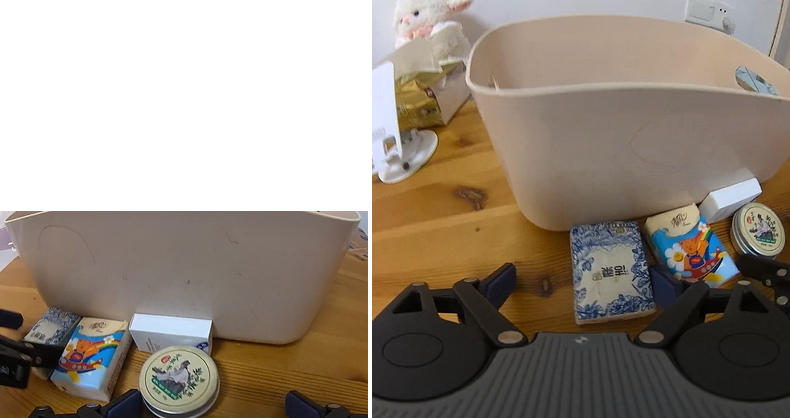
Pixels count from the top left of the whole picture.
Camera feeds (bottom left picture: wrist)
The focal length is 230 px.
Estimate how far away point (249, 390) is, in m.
0.163
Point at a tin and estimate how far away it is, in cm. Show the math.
Pixel: (179, 380)
Edges: (138, 389), (219, 377)
Span in the image = √((219 − 138)² + (389 − 377)²) = 82 px
Actual span ≈ 5.2 cm
Distance from the camera = focal length × actual span ÷ span in the image = 230 × 5.2 ÷ 82 = 14.6 cm
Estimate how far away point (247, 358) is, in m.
0.182
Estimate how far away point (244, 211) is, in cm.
9.5
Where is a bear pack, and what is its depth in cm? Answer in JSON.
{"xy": [91, 356], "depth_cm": 14.7}
